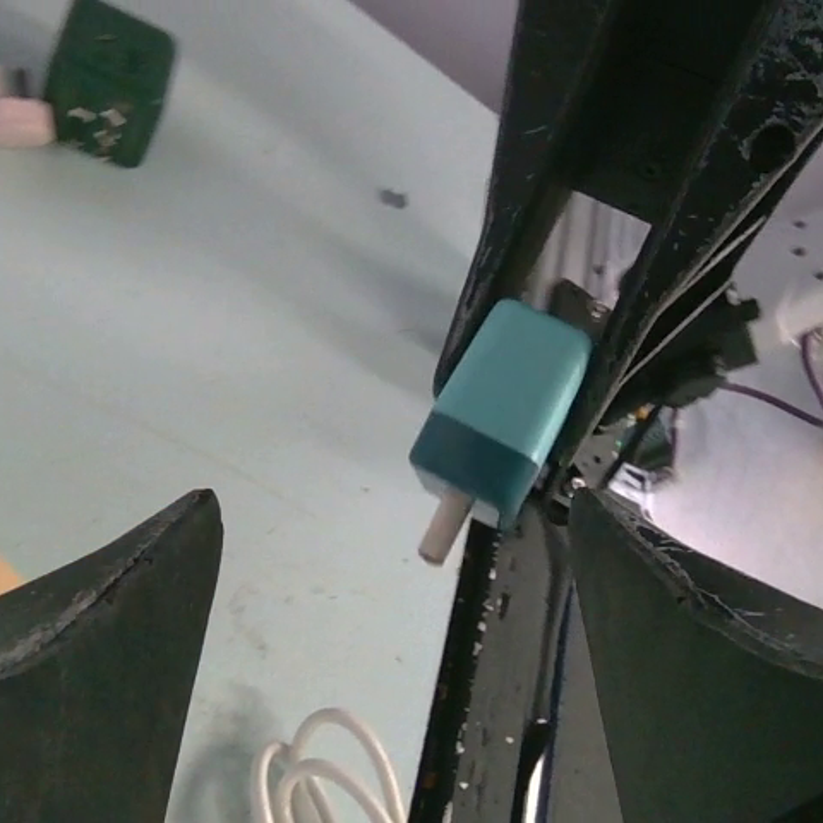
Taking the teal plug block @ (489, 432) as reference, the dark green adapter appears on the left side in the photo.
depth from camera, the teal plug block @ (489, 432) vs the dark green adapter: closer
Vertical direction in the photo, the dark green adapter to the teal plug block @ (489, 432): down.
